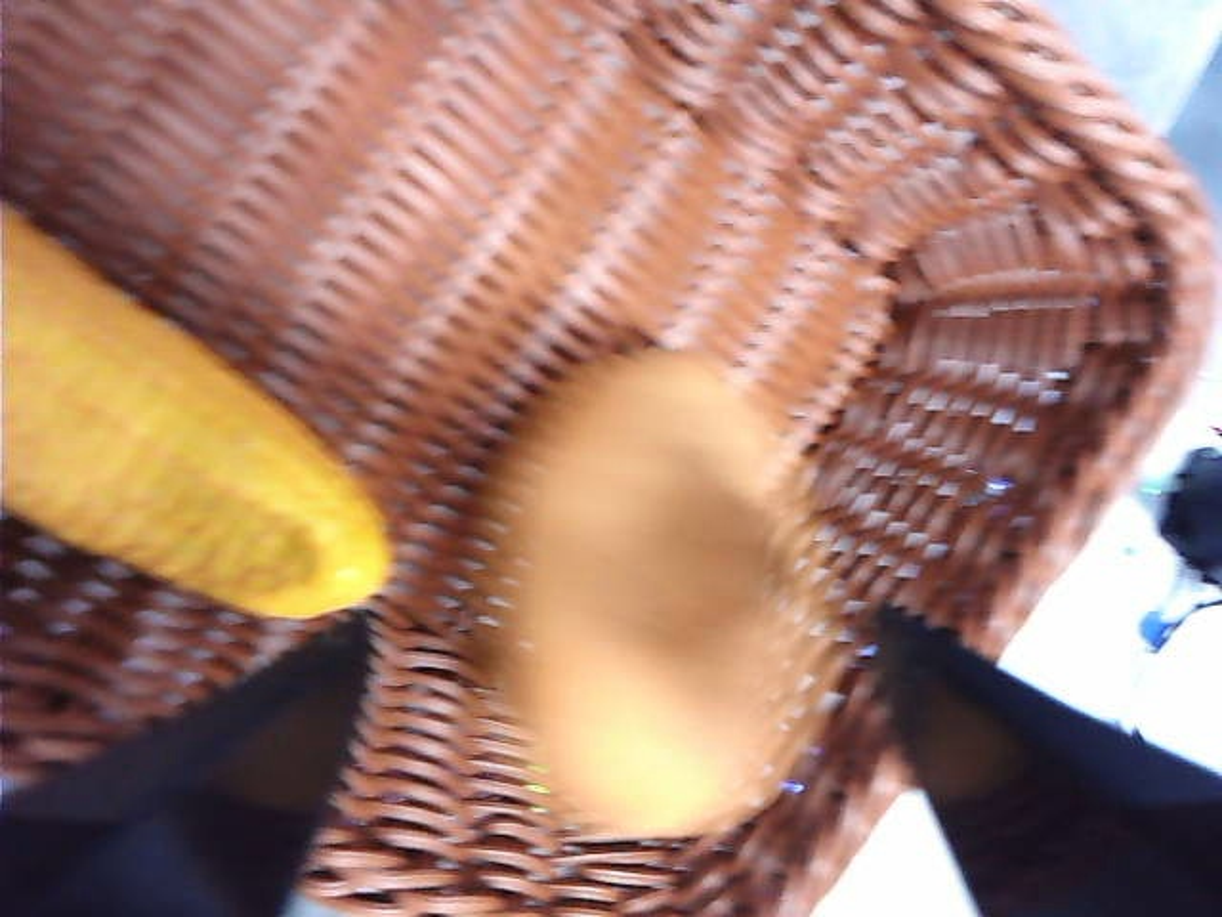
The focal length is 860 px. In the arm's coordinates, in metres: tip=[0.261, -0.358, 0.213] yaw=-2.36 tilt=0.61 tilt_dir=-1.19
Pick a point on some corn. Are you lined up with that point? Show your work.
Corn: pixel (172, 438)
Spot straight below the gripper: (553, 634)
Gap right in the picture ~ -0.074 m
Gap up in the picture ~ 0.036 m
Picture right, in the arm's axes = (cos(yaw), sin(yaw)) = (cos(-2.36), sin(-2.36)) = (-0.710, -0.704)
Picture up, in the arm's axes = (-sin(yaw), cos(yaw)) = (0.704, -0.710)
Move = gap right * picture right + gap up * picture up = -0.074 * (-0.710, -0.704) + 0.036 * (0.704, -0.710) = (0.078, 0.027) m
Target = tip + move = (0.261, -0.358) + (0.078, 0.027) = (0.339, -0.331) m
Distance to move = sqrt(0.078**2 + 0.027**2) = 0.083 m
Lined up (within 0.02 m)? 0.083 >= 0.02, so no
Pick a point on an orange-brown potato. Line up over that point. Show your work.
Orange-brown potato: pixel (659, 593)
Spot straight below the gripper: (553, 634)
Gap right in the picture ~ 0.024 m
Gap up in the picture ~ 0.010 m
Picture right, in the arm's axes = (cos(yaw), sin(yaw)) = (cos(-2.36), sin(-2.36)) = (-0.710, -0.704)
Picture up, in the arm's axes = (-sin(yaw), cos(yaw)) = (0.704, -0.710)
Move = gap right * picture right + gap up * picture up = 0.024 * (-0.710, -0.704) + 0.010 * (0.704, -0.710) = (-0.010, -0.024) m
Target = tip + move = (0.261, -0.358) + (-0.010, -0.024) = (0.251, -0.382) m
Distance to move = sqrt((-0.010)**2 + (-0.024)**2) = 0.026 m
Already lined up (within 0.02 m)? 0.026 >= 0.02, so no
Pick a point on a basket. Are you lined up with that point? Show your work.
Basket: pixel (953, 287)
Spot straight below the gripper: (553, 634)
Gap right in the picture ~ 0.106 m
Gap up in the picture ~ 0.091 m
Picture right, in the arm's axes = (cos(yaw), sin(yaw)) = (cos(-2.36), sin(-2.36)) = (-0.710, -0.704)
Picture up, in the arm's axes = (-sin(yaw), cos(yaw)) = (0.704, -0.710)
Move = gap right * picture right + gap up * picture up = 0.106 * (-0.710, -0.704) + 0.091 * (0.704, -0.710) = (-0.011, -0.139) m
Target = tip + move = (0.261, -0.358) + (-0.011, -0.139) = (0.250, -0.497) m
Distance to move = sqrt((-0.011)**2 + (-0.139)**2) = 0.139 m
Lined up (within 0.02 m)? 0.139 >= 0.02, so no
